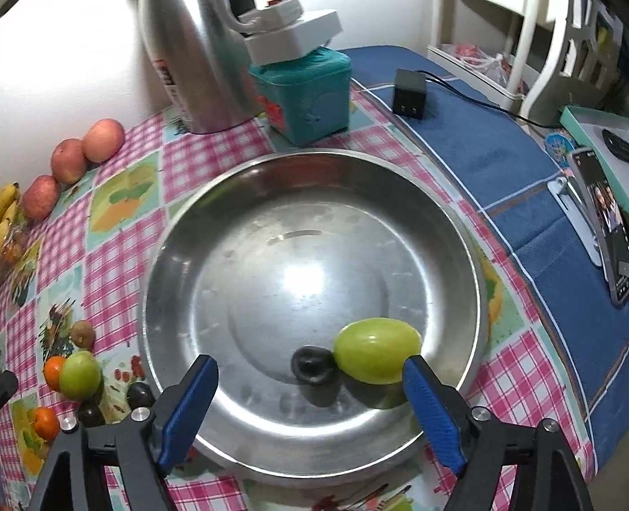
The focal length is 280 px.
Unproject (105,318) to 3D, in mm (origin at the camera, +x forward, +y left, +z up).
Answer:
(198, 198, -53)

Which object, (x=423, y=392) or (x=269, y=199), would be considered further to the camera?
(x=269, y=199)

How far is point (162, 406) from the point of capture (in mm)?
67

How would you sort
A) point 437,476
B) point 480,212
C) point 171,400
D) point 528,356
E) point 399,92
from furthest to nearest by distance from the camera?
point 399,92 → point 480,212 → point 528,356 → point 437,476 → point 171,400

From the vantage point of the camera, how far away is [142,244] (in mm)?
232

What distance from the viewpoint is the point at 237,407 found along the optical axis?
15.7 cm

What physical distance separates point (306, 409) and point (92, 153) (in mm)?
447

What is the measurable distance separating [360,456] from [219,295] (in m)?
0.15

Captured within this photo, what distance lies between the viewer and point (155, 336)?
0.16 m

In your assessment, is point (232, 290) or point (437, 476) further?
point (232, 290)

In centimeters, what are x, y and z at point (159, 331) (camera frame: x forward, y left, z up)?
(16.5, 11.0, -5.1)

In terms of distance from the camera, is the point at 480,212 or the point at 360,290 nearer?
the point at 360,290

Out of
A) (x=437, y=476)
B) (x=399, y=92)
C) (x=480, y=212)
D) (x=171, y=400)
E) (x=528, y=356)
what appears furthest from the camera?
(x=399, y=92)

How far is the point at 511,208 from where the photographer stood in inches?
8.35

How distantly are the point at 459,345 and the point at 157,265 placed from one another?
0.21m

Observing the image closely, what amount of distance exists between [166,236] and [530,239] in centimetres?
31.3

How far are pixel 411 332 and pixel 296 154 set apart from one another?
15.9cm

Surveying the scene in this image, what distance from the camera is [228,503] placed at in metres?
0.12

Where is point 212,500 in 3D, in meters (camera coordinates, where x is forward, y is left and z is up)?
(0.123, 0.072, -0.168)

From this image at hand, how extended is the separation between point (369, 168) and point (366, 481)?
8.71 inches

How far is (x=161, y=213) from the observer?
0.803ft

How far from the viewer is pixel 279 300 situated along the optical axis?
192 millimetres

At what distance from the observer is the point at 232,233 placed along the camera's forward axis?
0.22m
